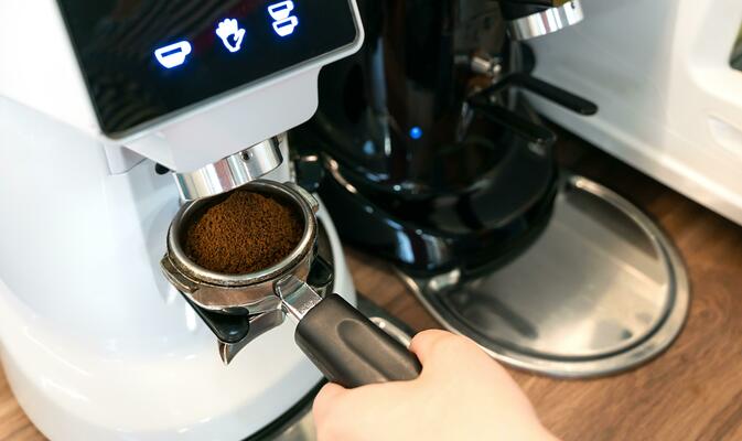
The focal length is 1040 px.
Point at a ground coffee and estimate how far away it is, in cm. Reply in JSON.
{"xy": [244, 234], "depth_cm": 49.1}
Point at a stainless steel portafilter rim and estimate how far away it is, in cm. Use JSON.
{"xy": [251, 277], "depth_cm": 46.4}
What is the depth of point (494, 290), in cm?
68.7
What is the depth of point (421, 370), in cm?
44.9
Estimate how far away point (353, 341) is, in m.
0.45
